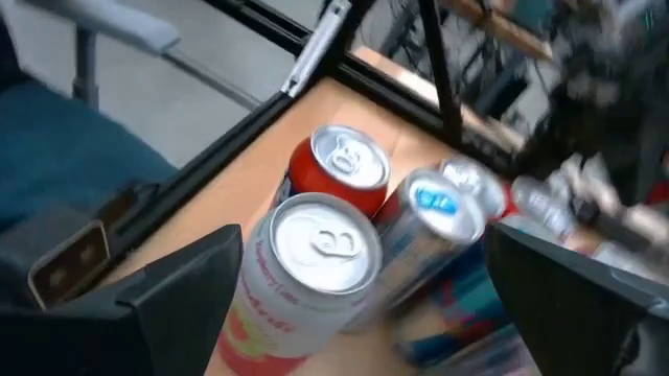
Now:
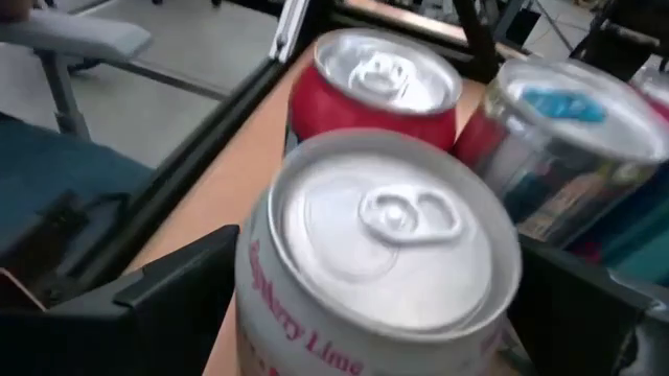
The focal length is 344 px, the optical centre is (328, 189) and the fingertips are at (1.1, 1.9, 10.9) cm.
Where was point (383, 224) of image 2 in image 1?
[320, 244]
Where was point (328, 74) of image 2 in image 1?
[316, 153]
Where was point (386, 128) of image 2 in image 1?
[339, 196]
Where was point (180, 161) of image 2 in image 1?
[199, 166]
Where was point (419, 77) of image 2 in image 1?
[371, 161]
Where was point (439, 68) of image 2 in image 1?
[385, 157]
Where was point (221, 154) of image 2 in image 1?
[230, 164]
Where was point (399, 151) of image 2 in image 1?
[340, 212]
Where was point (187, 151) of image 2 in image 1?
[206, 159]
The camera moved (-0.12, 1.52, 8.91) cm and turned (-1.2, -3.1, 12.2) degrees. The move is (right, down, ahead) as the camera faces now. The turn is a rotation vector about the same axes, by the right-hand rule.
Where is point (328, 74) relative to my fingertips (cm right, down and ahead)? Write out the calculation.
Same point in image 1: (316, 153)
Lens distortion: small
With the camera's turn undone = (316, 153) rotated by (1.2, 3.1, -12.2) degrees = (326, 147)
Parallax in y = 147 - 74 = 73 px
Pixels from centre = 147 - 189 = -42 px
Depth = (focal length × move down - pixels from centre × move ahead) / parallax = (344 × 1.52 - (-42) × 8.91) / 73 = (522.88 - (-374.22)) / 73 = 897.1 / 73 = 12.3 cm
Right of the camera = (x - centre x) × depth / focal length = (328 - 328) × 12.3 / 344 = 0.0 cm
Down from the camera = (y - centre y) × depth / focal length = (74 - 189) × 12.3 / 344 = -4.1 cm
From the fingertips = (right, down, depth) - fingertips = (0.0, -4.1, 12.3) - (1.1, 1.9, 10.9) = (-1.1, -6.0, 1.4) cm
Between the fingers? no
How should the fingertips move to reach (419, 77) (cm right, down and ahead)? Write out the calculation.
Same point in image 1: (371, 161)
Lens distortion: small
With the camera's turn undone = (371, 161) rotated by (1.2, 3.1, -12.2) degrees = (382, 143)
Parallax in y = 143 - 77 = 66 px
Pixels from centre = 143 - 189 = -46 px
Depth = (focal length × move down - pixels from centre × move ahead) / parallax = (344 × 1.52 - (-46) × 8.91) / 66 = (522.88 - (-409.86)) / 66 = 932.74 / 66 = 14.1 cm
Right of the camera = (x - centre x) × depth / focal length = (419 - 328) × 14.1 / 344 = 3.7 cm
Down from the camera = (y - centre y) × depth / focal length = (77 - 189) × 14.1 / 344 = -4.6 cm
From the fingertips = (right, down, depth) - fingertips = (3.7, -4.6, 14.1) - (1.1, 1.9, 10.9) = (2.6, -6.5, 3.2) cm
Between the fingers? no
